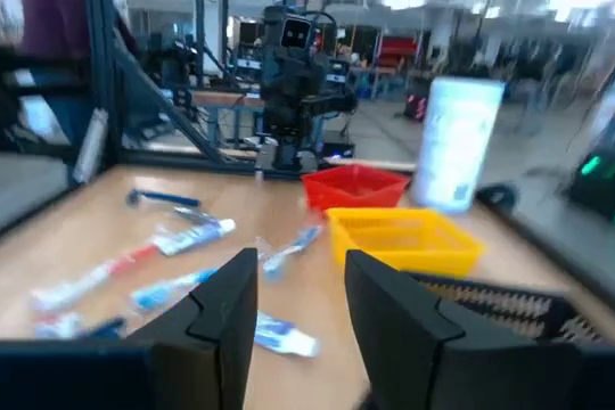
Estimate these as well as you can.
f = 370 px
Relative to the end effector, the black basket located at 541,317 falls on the right.
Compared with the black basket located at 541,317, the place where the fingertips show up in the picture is higher.
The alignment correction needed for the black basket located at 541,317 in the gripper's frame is 240 mm right and 161 mm down.
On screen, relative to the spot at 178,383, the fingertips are higher.
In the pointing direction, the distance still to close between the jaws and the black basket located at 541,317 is 185 mm.
